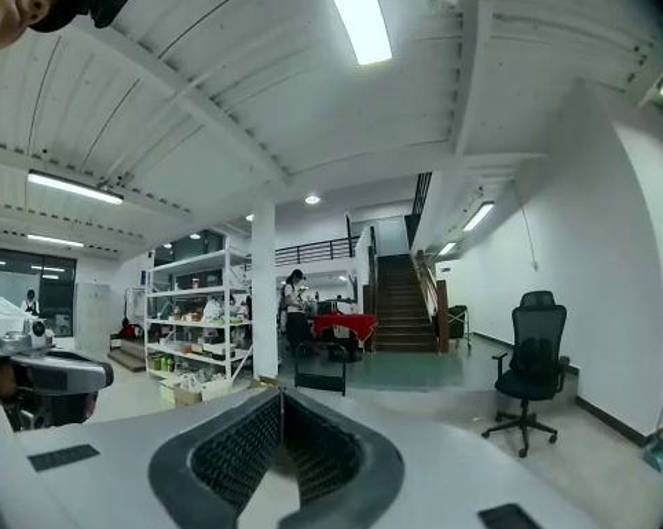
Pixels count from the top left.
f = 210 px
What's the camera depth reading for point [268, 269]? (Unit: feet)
8.4 feet
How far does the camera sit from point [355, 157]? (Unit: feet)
7.9 feet
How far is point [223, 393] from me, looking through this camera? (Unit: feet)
5.4 feet
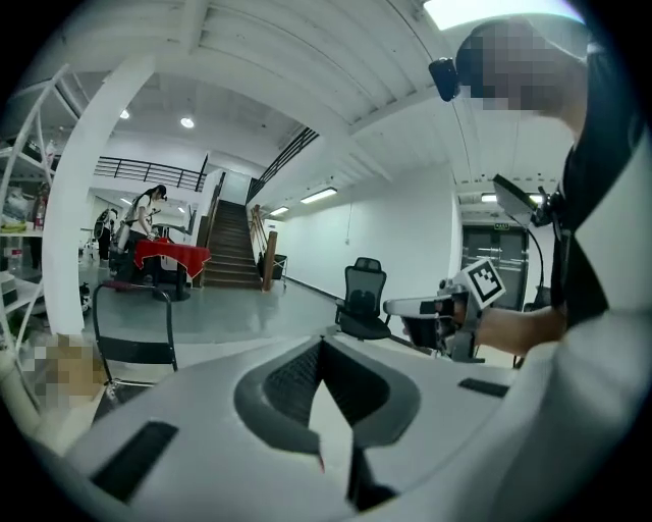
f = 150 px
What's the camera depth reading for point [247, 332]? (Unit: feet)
4.5 feet
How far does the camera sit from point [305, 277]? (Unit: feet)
14.1 feet
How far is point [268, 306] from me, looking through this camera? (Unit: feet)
7.4 feet
